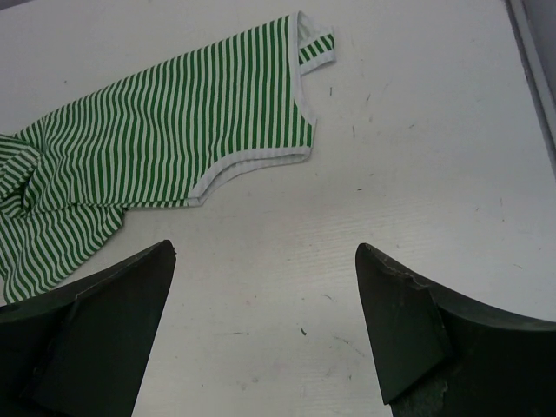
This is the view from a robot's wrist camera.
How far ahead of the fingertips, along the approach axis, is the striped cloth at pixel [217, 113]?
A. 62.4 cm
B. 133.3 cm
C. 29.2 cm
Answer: C. 29.2 cm
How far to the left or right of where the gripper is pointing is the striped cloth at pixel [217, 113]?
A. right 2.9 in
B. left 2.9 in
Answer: B. left 2.9 in
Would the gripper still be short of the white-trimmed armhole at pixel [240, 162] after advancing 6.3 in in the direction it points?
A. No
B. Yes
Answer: B. Yes
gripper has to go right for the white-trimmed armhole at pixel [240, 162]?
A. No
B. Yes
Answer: A. No
